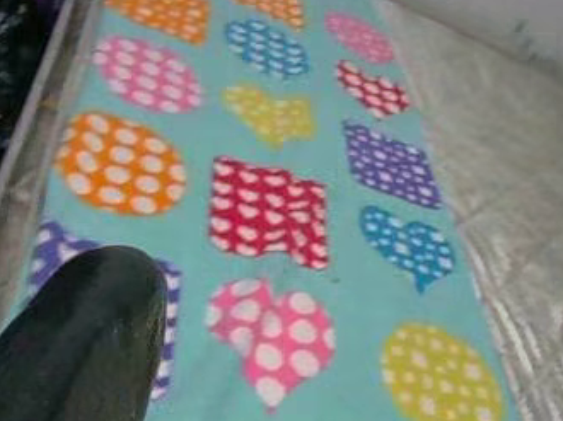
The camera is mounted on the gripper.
What's the distance from my viewpoint to the blanket at <289, 219>? Around 0.710 meters
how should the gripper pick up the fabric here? Pinch an edge and lift gently
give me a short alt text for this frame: Patterned cloth with colorful dotted shapes
distance from camera to the point at <319, 5>? Around 1.155 meters
Tell me the distance from the viewpoint to the point at <352, 181>. Around 0.817 meters
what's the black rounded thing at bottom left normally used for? Gripping objects, likely a gripper finger
